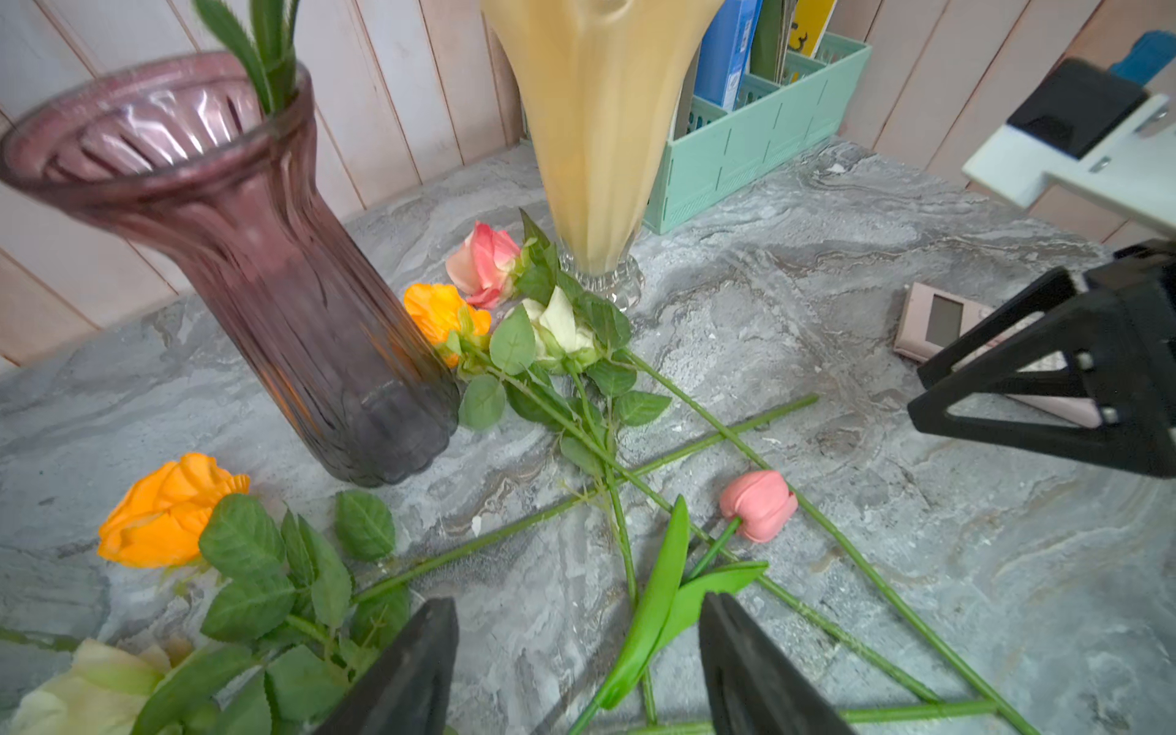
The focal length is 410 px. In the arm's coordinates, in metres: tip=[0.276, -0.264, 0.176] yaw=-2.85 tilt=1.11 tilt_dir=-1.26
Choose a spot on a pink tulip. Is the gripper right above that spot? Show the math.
Pink tulip: at (479, 266)
Going straight down, the gripper lands at: (589, 664)
Error right in the image ≈ -0.083 m
Error up in the image ≈ 0.252 m
Image right, in the arm's axes = (cos(yaw), sin(yaw)) = (cos(-2.85), sin(-2.85)) = (-0.958, -0.287)
Image up, in the arm's axes = (-sin(yaw), cos(yaw)) = (0.287, -0.958)
Move = error right × image right + error up × image up = -0.083 × (-0.958, -0.287) + 0.252 × (0.287, -0.958) = (0.152, -0.218) m
Goal = tip + move = (0.276, -0.264) + (0.152, -0.218) = (0.428, -0.482) m
Length of the move = √(0.152² + (-0.218)²) = 0.266 m
Lined up (within 0.02 m)? 0.266 ≥ 0.02, so no
